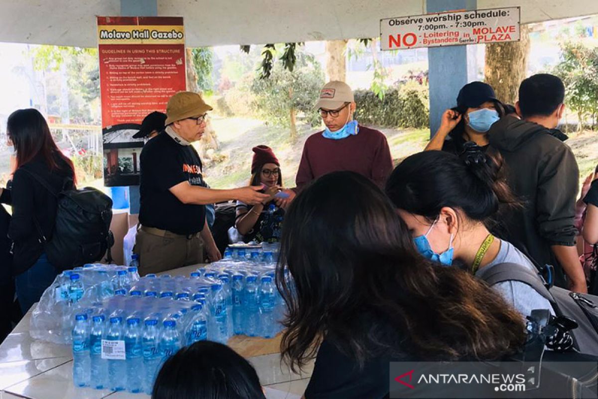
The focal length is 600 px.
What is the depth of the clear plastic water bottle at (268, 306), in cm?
231.1
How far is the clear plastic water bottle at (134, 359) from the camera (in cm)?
184.0
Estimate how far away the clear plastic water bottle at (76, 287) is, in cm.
233.6
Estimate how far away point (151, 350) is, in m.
1.84
